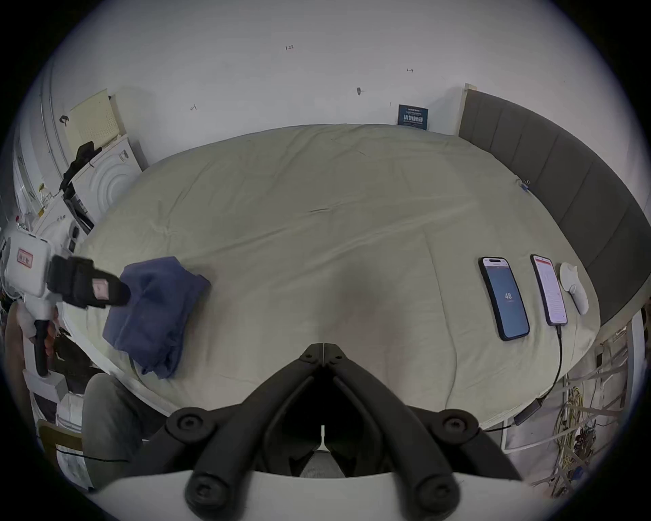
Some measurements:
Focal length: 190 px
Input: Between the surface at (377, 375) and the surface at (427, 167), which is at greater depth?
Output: The surface at (427, 167)
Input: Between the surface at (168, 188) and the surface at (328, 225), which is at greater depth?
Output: The surface at (168, 188)
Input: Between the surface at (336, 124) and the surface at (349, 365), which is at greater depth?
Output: The surface at (336, 124)
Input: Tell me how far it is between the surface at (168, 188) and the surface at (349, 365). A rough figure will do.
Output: 79cm
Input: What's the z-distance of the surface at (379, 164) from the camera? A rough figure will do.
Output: 46cm
